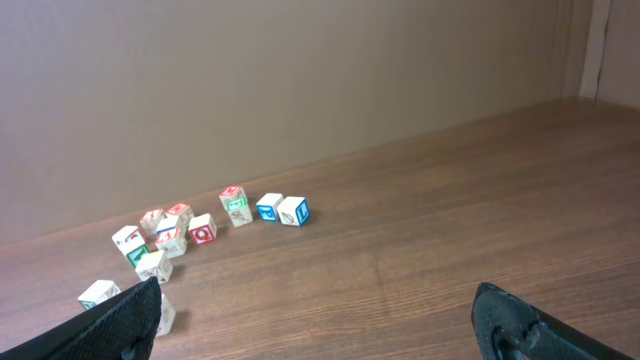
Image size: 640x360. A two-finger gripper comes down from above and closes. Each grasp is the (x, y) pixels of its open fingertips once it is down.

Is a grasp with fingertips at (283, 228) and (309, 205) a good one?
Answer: Yes

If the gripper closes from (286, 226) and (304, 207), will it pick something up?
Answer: Yes

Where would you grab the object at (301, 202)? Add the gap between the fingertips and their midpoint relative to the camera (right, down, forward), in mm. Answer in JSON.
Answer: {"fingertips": [[274, 231], [314, 202]], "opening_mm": 78, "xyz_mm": [-31, 54, 466]}

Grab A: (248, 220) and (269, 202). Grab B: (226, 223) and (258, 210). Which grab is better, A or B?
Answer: B

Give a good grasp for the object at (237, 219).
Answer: [[222, 227], [261, 205]]

